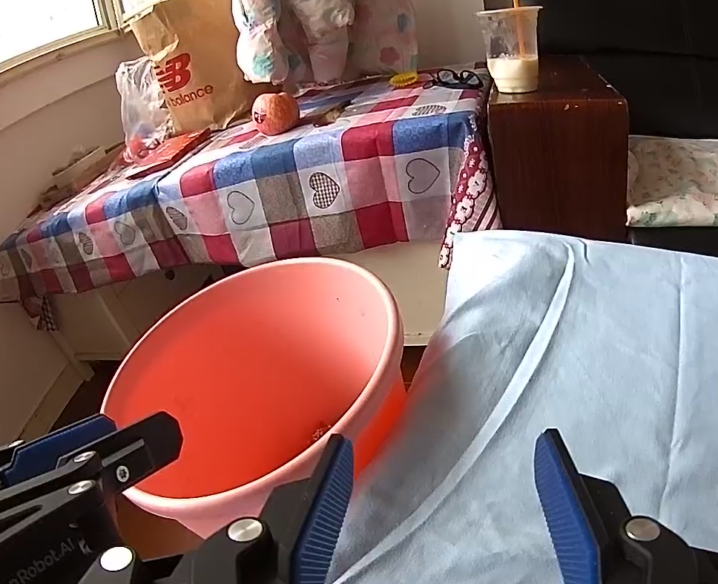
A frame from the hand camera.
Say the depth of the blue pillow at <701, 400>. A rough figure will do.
Approximately 20 centimetres.

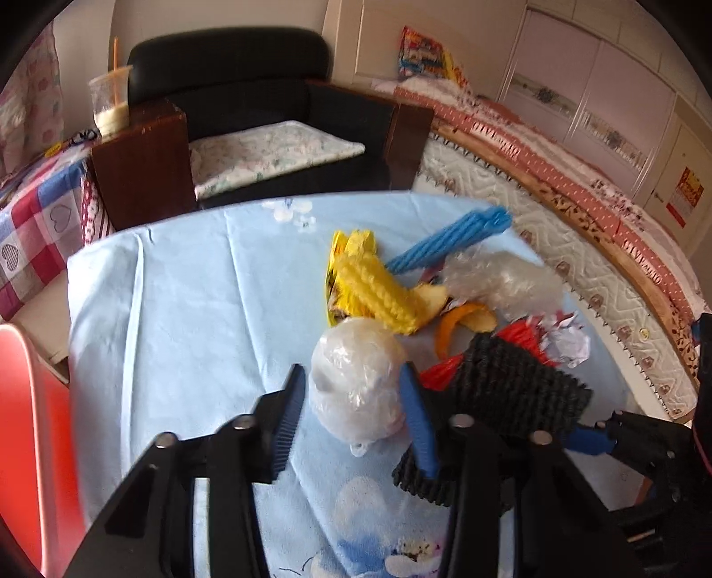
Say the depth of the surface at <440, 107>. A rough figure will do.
Approximately 77 centimetres.

